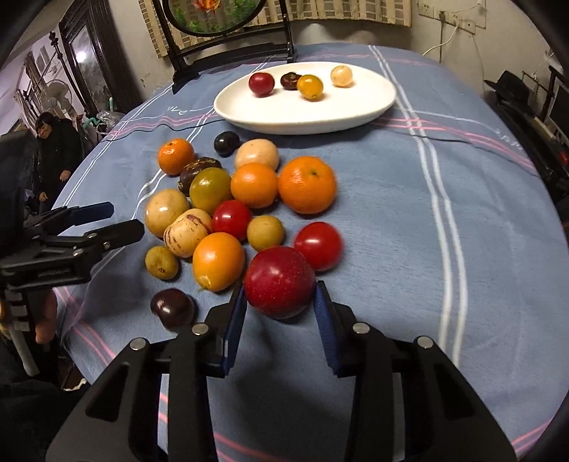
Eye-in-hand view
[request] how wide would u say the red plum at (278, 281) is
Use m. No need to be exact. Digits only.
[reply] 0.04
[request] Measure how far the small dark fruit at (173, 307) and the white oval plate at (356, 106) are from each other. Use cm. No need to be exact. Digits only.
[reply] 31
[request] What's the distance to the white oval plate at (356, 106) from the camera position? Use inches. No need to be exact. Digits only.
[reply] 10
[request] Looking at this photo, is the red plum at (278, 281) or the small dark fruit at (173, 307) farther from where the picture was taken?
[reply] small dark fruit
